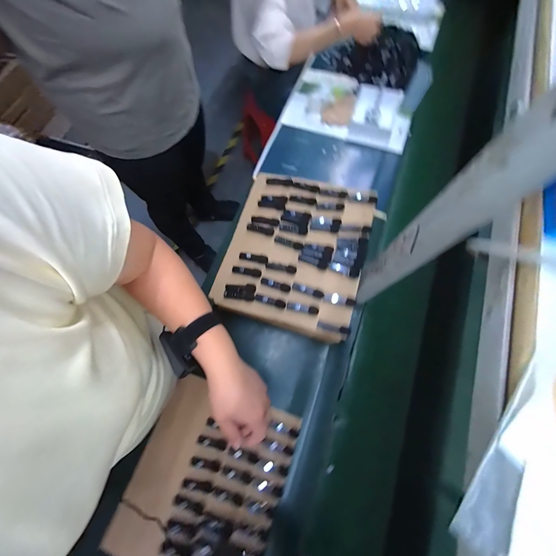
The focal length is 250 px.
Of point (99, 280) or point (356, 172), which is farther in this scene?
point (356, 172)

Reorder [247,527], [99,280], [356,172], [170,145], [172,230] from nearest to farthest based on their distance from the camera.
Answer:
[99,280]
[247,527]
[170,145]
[356,172]
[172,230]

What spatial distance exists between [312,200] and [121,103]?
0.48 meters

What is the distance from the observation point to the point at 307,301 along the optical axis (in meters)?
0.52

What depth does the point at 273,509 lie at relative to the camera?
0.50 metres

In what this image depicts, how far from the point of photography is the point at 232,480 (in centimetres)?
51.6

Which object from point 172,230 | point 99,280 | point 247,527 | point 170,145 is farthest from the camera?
point 172,230

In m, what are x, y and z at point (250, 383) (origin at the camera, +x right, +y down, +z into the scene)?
(-0.038, 0.147, 0.353)

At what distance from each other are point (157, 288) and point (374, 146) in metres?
0.77

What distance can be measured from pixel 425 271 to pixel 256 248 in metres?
0.45

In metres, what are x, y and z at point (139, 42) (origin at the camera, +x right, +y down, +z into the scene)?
(-0.271, -0.461, 0.498)

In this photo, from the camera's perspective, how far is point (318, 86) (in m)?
0.89

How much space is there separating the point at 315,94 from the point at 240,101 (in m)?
1.15

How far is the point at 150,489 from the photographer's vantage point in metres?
0.51

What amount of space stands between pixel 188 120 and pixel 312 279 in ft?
1.97

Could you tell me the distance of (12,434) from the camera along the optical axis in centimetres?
15.9

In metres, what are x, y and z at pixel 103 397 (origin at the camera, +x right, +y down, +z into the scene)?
(-0.149, 0.102, 0.217)

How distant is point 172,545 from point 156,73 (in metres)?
0.96

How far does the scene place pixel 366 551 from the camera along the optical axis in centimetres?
49.0

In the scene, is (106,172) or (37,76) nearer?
(106,172)

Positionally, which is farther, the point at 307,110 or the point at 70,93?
the point at 307,110

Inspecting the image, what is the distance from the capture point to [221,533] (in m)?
0.49

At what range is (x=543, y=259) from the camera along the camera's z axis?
19.2 centimetres
